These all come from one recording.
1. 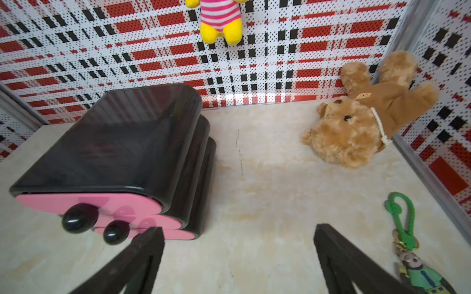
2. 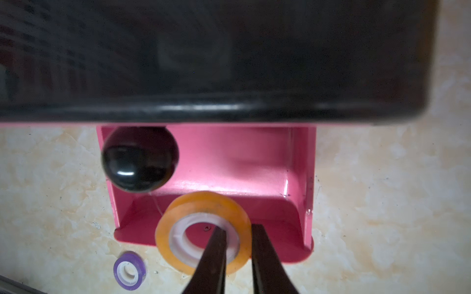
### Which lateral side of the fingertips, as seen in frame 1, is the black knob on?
left

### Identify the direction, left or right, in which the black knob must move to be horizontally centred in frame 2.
right

